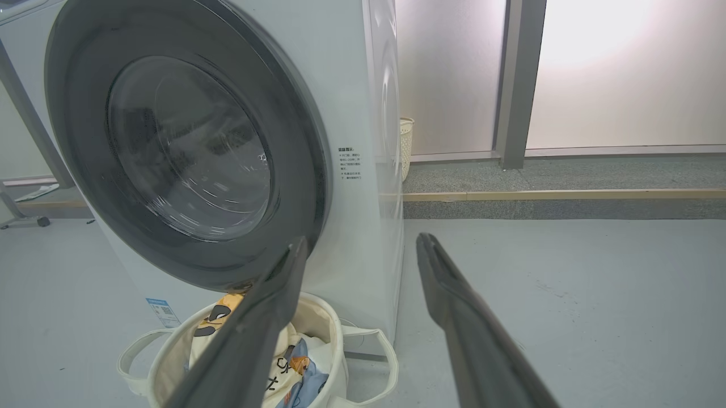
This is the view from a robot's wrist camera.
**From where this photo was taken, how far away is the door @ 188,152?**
Around 49.6 centimeters.

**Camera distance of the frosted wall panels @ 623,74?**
I'd estimate 106.1 centimeters.

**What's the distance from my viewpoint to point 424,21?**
The depth is 117.1 centimeters.

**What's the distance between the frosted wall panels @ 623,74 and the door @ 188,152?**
roughly 150.9 centimeters

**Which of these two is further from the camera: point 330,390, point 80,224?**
Probably point 80,224.

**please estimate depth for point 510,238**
That's 97.6 centimeters.

